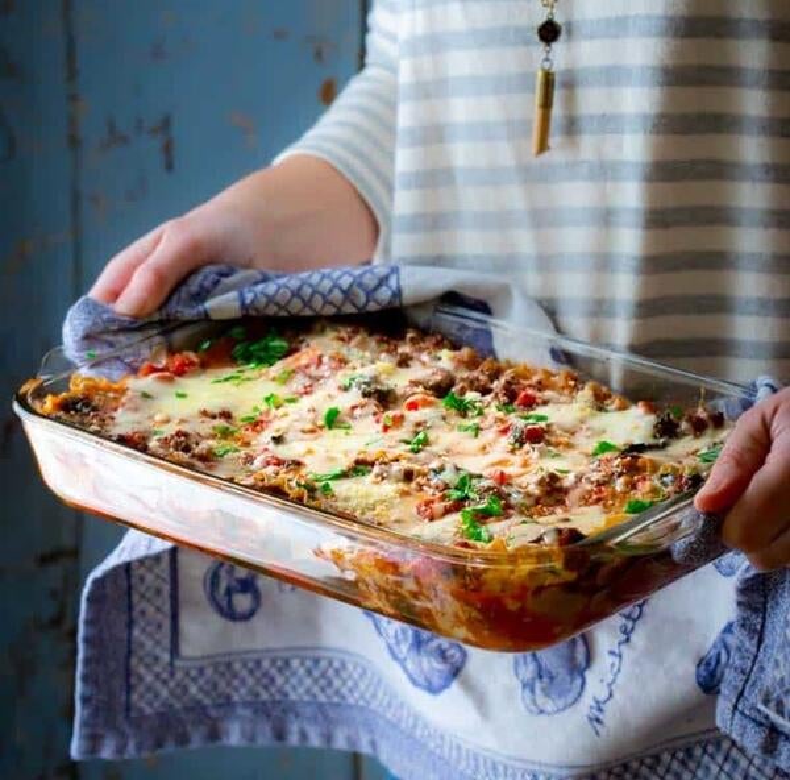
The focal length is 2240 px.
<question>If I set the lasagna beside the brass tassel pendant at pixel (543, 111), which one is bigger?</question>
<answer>The lasagna</answer>
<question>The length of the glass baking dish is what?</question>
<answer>0.33 meters</answer>
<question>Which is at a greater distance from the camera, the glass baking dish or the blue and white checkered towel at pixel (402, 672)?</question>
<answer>The blue and white checkered towel</answer>
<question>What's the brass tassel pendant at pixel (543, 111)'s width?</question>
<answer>0.01 meters</answer>
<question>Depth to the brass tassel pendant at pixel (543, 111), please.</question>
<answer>1.31 meters</answer>
